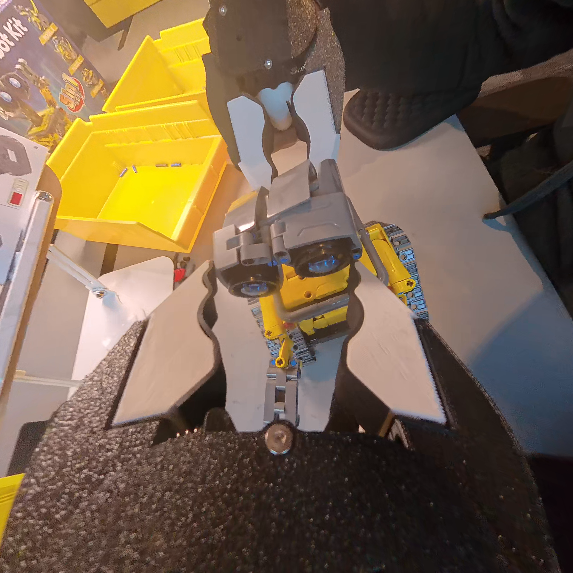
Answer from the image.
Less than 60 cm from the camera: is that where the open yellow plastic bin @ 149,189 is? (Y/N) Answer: Y
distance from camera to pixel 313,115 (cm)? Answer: about 16.7 cm
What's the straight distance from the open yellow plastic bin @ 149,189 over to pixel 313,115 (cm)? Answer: about 43.0 cm
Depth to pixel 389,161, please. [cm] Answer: about 34.3 cm
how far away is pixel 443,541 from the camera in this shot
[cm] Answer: about 3.9 cm
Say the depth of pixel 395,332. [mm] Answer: about 85 mm
